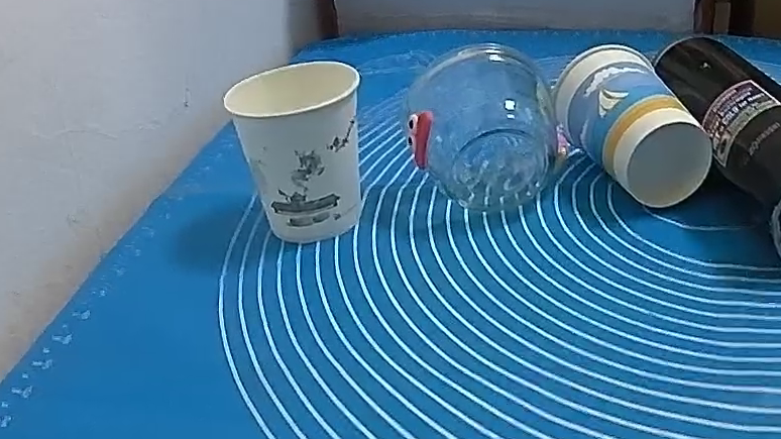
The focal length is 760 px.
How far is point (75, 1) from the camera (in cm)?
37.4
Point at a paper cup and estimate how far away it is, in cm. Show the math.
Pixel: (297, 162)
Endpoints: (250, 172), (354, 134)
Size in the image = sqrt((354 - 250)^2 + (172 - 134)^2) = 111 px
Actual size ≈ 5.6 cm
Depth = focal length * actual size / size in the image = 760 * 5.6 / 111 = 38.3 cm
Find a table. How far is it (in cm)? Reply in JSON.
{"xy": [660, 413], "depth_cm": 27.6}
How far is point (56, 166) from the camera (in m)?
0.377
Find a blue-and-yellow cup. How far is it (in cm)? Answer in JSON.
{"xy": [635, 135], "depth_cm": 36.8}
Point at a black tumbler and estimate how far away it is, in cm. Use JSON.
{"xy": [771, 166], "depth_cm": 32.9}
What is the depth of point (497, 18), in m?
0.698
